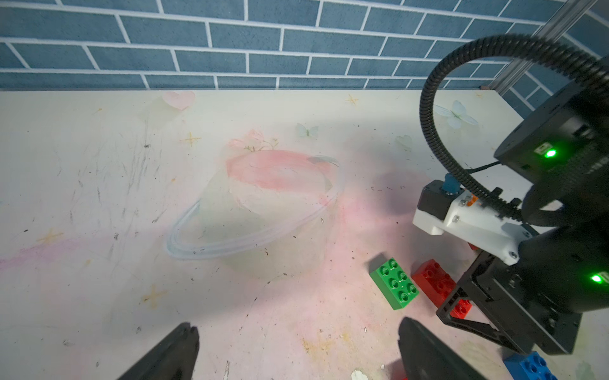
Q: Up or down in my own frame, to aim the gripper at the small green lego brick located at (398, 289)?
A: down
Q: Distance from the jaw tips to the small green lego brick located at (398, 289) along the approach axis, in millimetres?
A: 119
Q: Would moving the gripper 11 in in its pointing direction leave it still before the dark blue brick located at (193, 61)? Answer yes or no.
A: yes
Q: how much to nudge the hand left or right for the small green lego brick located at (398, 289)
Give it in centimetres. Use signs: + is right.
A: 11.9
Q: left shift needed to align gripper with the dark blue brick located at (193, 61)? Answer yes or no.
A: yes
